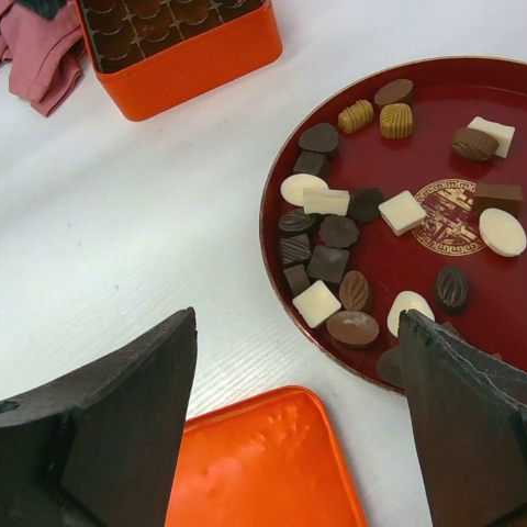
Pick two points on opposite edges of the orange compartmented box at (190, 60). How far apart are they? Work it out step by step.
True span ≈ 18.0 cm
Edge pixels: (92, 60), (275, 60)
Apparent span = 275 − 92 = 183 px
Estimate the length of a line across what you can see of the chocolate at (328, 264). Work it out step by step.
True span ≈ 2.7 cm
Edge pixels: (310, 260), (345, 268)
Apparent span = √((345 − 310)² + (268 − 260)²) = 36 px
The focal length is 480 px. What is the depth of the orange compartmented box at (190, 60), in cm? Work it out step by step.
Distance = focal length × true span / apparent span = 480 × 18.0 / 183 = 47.2 cm
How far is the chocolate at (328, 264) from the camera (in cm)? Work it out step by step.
Distance = focal length × true span / apparent span = 480 × 2.7 / 36 = 36.0 cm
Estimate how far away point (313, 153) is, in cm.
40.4
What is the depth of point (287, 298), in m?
0.346
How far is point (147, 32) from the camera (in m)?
0.479
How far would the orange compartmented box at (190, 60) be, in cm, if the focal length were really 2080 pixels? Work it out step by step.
Distance = focal length × true span / apparent span = 2080 × 18.0 / 183 = 204.6 cm
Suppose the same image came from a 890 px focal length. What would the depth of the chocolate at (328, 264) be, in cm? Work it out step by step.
Distance = focal length × true span / apparent span = 890 × 2.7 / 36 = 66.8 cm
